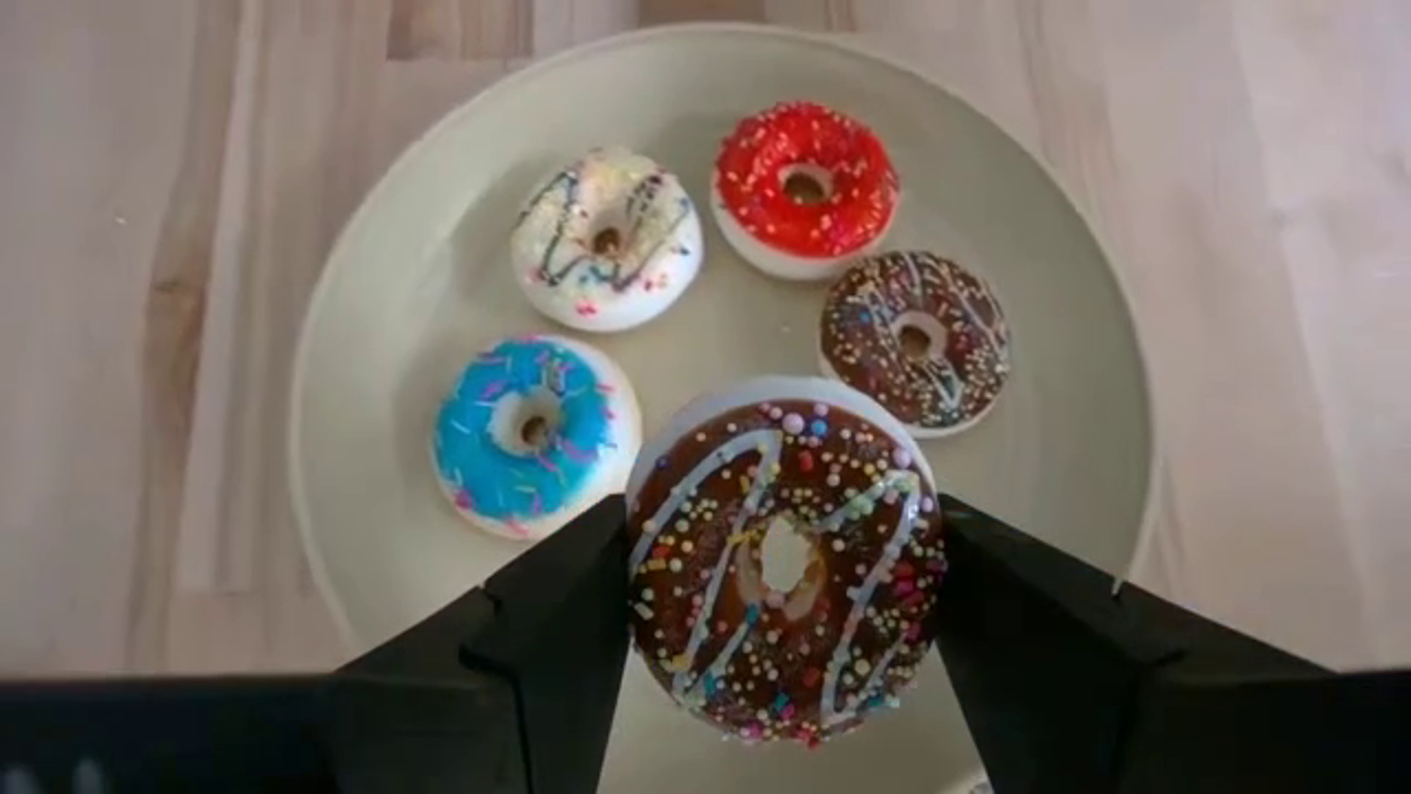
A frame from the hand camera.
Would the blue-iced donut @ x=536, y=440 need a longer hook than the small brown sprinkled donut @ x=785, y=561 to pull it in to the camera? Yes
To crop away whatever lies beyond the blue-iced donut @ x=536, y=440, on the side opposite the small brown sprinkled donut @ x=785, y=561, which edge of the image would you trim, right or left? Left
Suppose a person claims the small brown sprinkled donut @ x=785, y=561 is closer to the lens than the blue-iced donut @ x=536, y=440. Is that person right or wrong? Right
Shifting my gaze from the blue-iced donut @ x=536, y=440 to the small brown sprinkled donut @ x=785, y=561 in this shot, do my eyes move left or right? Right
